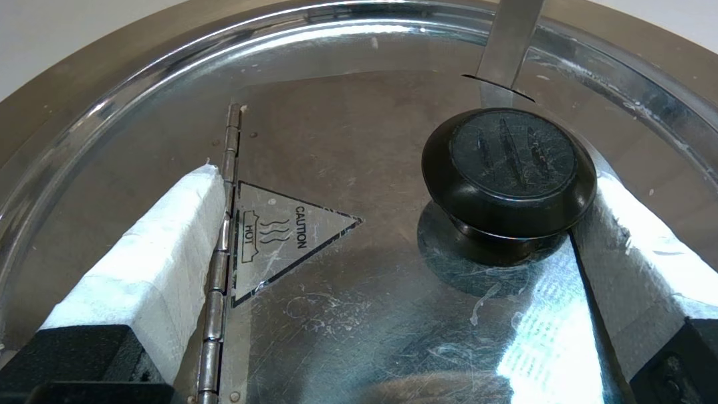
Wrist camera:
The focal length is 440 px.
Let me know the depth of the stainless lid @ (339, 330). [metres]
0.120 m
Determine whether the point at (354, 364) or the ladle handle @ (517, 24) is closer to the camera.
the point at (354, 364)
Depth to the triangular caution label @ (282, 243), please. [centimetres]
13.3 cm
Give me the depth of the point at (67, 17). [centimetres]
21.5 cm
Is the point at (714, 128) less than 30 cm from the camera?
yes
